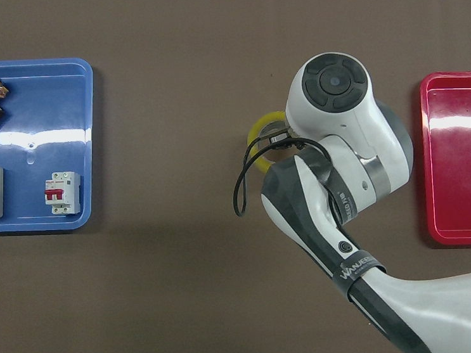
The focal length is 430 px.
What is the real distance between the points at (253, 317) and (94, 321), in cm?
29.9
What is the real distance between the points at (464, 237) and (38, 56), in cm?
91.3
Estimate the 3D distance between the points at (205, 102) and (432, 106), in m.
0.452
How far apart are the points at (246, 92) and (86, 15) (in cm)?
36.4
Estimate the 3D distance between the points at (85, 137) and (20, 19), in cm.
29.0
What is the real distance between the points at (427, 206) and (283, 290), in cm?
32.1
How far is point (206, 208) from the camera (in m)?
0.849
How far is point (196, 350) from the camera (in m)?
0.816
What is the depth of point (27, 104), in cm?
87.5
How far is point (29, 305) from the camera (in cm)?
81.7
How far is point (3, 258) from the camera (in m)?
0.837
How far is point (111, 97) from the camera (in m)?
0.875
